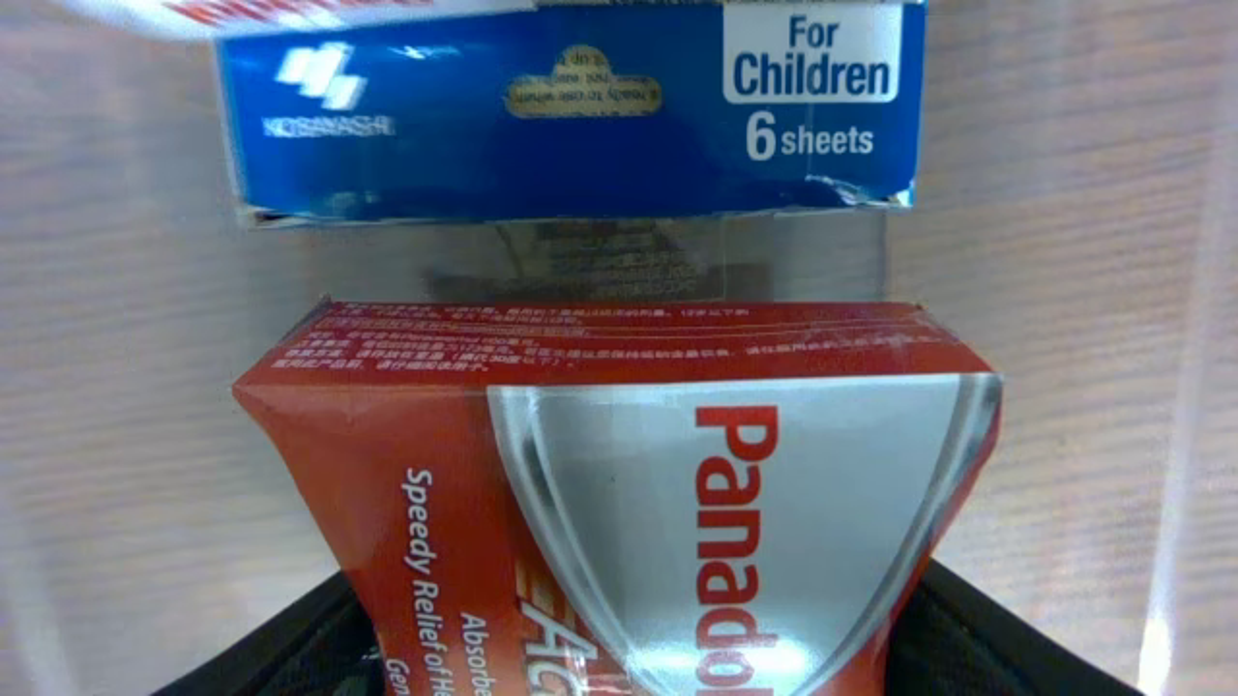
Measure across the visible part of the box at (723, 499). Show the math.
True size ≈ 6.9 cm
Endpoints: (306, 499), (960, 499)
Apparent size = 960 - 306 = 654 px
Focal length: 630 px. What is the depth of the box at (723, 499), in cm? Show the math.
Depth = focal length * true size / apparent size = 630 * 6.9 / 654 = 6.6 cm
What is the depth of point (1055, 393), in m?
0.135
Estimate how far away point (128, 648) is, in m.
0.141
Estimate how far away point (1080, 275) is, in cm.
13.0
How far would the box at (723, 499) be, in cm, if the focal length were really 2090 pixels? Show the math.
Depth = focal length * true size / apparent size = 2090 * 6.9 / 654 = 22.1 cm
